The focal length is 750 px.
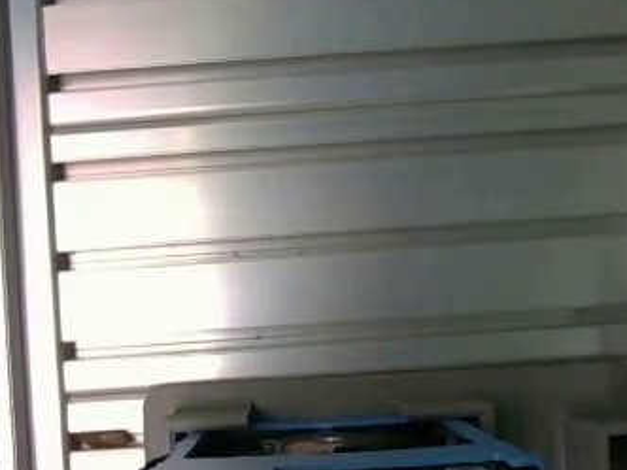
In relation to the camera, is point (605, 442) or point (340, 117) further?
point (340, 117)

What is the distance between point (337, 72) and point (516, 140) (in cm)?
8.5

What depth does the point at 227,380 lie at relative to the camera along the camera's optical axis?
0.32 m

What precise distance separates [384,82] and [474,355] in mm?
127

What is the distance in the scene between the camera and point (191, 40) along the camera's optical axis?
0.34 meters

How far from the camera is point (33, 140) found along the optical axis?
1.079ft

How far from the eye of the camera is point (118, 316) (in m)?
0.32

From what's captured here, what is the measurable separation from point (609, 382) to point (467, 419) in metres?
0.08

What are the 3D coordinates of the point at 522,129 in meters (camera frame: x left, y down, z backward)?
(-0.092, -0.046, -0.337)

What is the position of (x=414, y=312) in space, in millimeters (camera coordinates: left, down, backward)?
(-44, 34, -328)

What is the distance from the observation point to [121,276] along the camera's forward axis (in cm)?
32.6

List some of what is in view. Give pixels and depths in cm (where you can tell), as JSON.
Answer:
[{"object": "edge rail", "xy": [6, 301], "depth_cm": 32.1}, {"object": "ribbed metal tabletop", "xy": [439, 110], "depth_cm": 33.7}, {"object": "grey holder", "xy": [618, 452]}]

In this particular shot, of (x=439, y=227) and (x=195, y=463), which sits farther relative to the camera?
(x=439, y=227)

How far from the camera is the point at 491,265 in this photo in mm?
331

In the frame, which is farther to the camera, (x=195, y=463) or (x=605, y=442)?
(x=605, y=442)

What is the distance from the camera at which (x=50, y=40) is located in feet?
1.10

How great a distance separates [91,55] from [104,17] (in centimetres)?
1.8

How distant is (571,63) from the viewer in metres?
0.34
